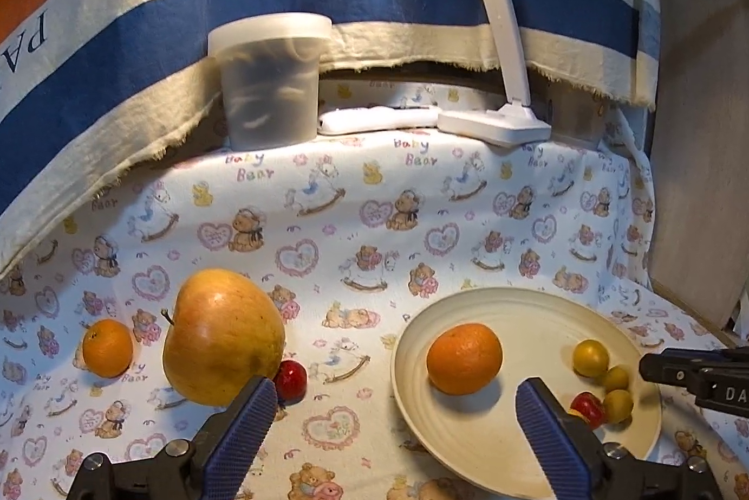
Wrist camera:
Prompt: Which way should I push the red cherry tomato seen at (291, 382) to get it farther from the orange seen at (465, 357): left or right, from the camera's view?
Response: left

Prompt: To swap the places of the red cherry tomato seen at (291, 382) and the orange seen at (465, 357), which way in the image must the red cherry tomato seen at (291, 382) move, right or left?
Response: right

